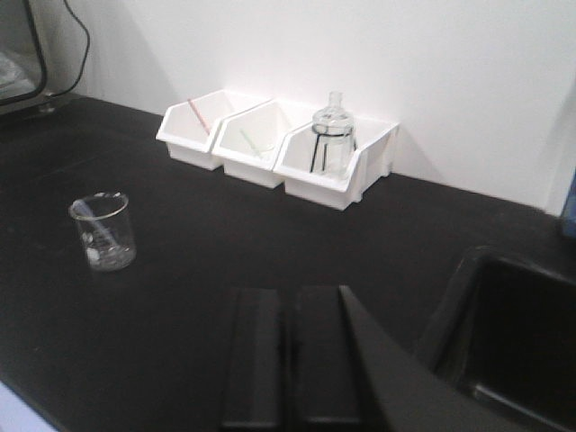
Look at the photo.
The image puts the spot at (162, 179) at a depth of 945 millimeters.
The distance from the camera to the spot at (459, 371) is 653 millimeters.
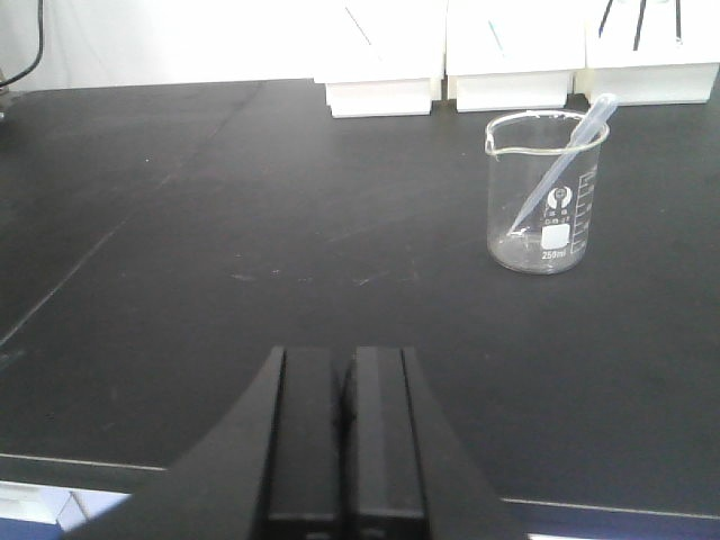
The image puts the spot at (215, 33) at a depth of 919 millimeters.
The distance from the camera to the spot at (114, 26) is 933 millimeters.
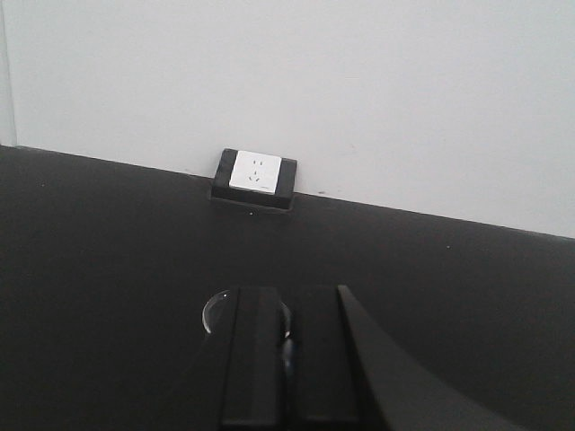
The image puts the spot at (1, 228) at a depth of 619 millimeters.
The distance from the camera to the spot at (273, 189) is 805 millimeters.
